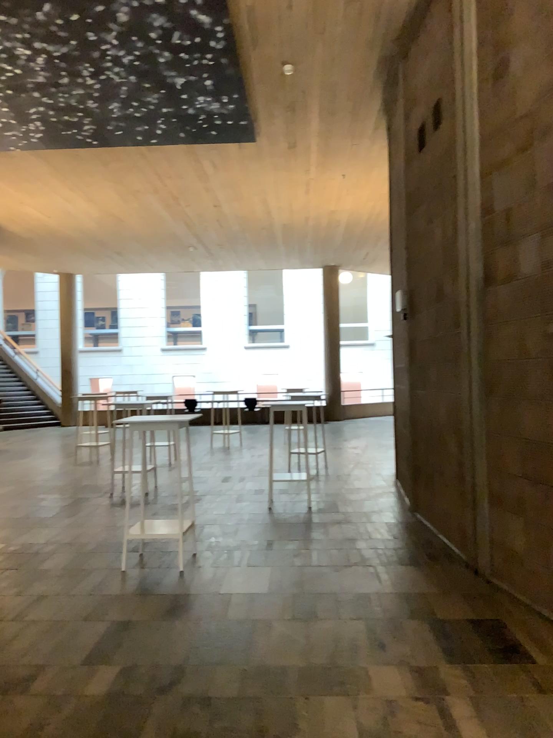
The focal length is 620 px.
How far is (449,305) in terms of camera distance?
16.3 ft

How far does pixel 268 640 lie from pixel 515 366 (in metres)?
2.25

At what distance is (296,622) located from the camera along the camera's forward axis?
3695 millimetres

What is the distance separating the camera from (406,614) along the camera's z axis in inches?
150

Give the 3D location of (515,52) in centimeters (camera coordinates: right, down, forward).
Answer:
(151, -200, 392)

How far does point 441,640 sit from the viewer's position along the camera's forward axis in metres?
3.45

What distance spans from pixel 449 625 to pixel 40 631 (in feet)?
7.97

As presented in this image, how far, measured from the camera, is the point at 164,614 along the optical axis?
3875 mm

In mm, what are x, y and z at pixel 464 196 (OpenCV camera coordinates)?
(1392, -1277, 4617)

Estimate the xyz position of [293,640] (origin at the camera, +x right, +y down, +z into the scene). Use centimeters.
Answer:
(9, 153, 346)

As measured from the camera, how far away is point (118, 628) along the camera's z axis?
3686mm

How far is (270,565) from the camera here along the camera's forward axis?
15.5 feet

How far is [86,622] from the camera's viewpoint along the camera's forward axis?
12.4ft

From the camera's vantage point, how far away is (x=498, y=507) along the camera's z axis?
4.21 metres
